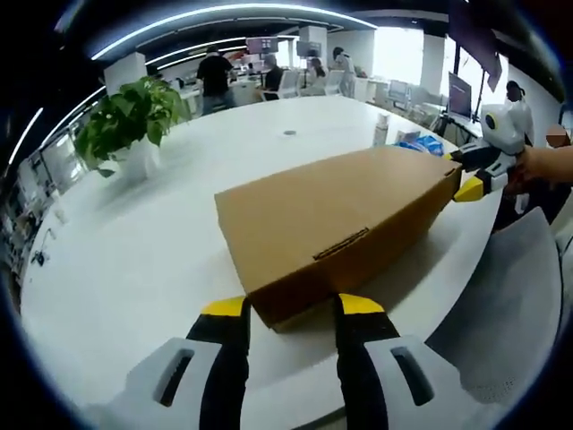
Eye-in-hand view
Who's closer to the camera, the surface at column 258, row 368 or the surface at column 305, row 290?
=> the surface at column 305, row 290
Could you estimate how far the surface at column 405, row 306 is from the camera, in cm?
=> about 19cm
Which one is closer up, the surface at column 379, row 232 or the surface at column 298, row 322?
=> the surface at column 379, row 232
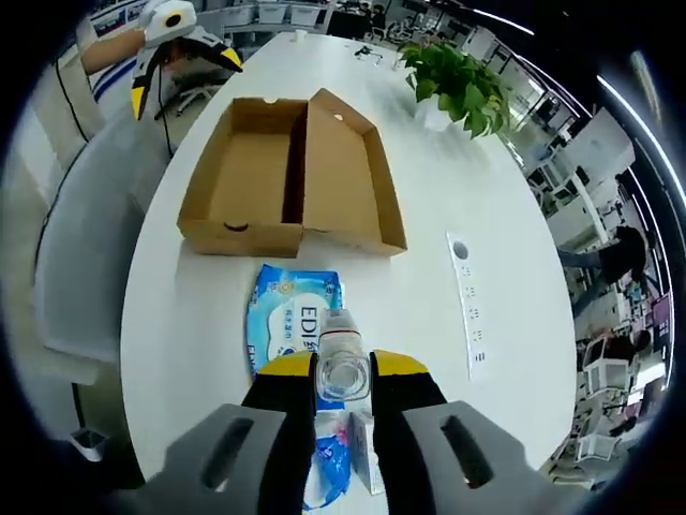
Who's closer to the camera, the surface at column 327, row 107 or the surface at column 273, row 79?
=> the surface at column 327, row 107
Could you estimate how far the surface at column 328, row 115 is from the camera, in cm?
=> about 39cm
Which one is closer up, the surface at column 182, row 275 or the surface at column 496, row 269?
=> the surface at column 182, row 275
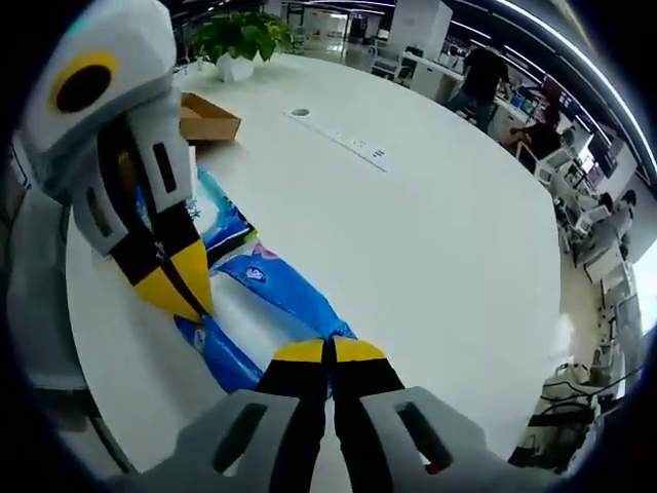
Who's closer to the camera, the surface at column 421, row 333 or the surface at column 242, row 410?
=> the surface at column 242, row 410
Could you estimate how far the surface at column 411, row 335 is from the camera, in cm?
=> about 20cm
Which one is closer up, the surface at column 349, row 69 or the surface at column 361, row 343?
=> the surface at column 361, row 343
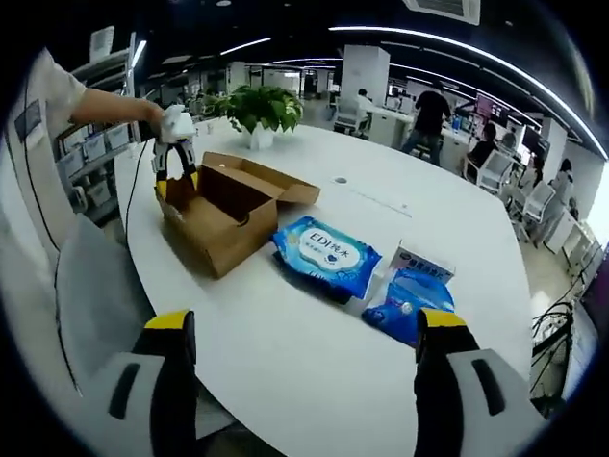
Who's closer to the camera, the surface at column 407, row 338 or the surface at column 369, row 162?
=> the surface at column 407, row 338
Could you estimate how far the surface at column 181, row 70 is from the camera, in cm?
=> about 390cm
Which one is closer up, the surface at column 343, row 108 or the surface at column 419, row 83?
=> the surface at column 343, row 108
